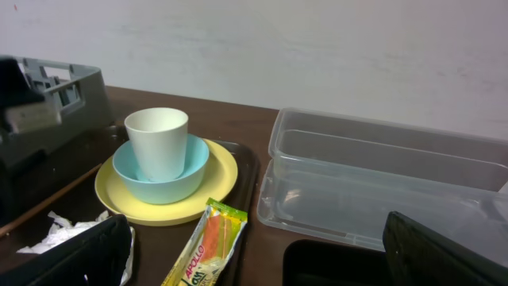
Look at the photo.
Suppose the picture were reflected as in a mirror. Where would the snack wrapper sit relative to the gripper, left or right? Answer: Right.
Which direction, right or left, do you sweep the snack wrapper to get it closer to the gripper, as the camera sees it? Answer: Right.
